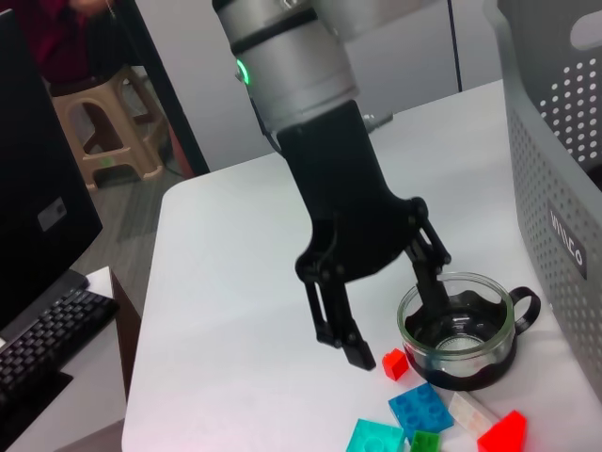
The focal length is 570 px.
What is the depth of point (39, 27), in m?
2.24
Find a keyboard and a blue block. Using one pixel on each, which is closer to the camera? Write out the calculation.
Keyboard: at (76, 317), depth ≈ 86.5 cm
Blue block: at (419, 410), depth ≈ 37.1 cm
Depths: 37.1 < 86.5
Closer: blue block
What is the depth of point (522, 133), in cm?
36.7
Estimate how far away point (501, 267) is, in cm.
46.2
